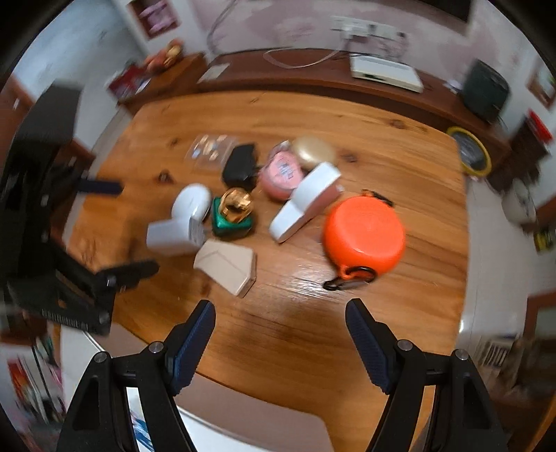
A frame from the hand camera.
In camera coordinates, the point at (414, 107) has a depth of 65 cm.
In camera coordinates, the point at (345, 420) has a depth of 16 cm.
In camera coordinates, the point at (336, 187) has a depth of 19 cm.
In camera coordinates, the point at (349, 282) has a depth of 18 cm.
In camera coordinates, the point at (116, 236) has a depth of 25 cm.
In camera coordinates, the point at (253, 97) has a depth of 29 cm.
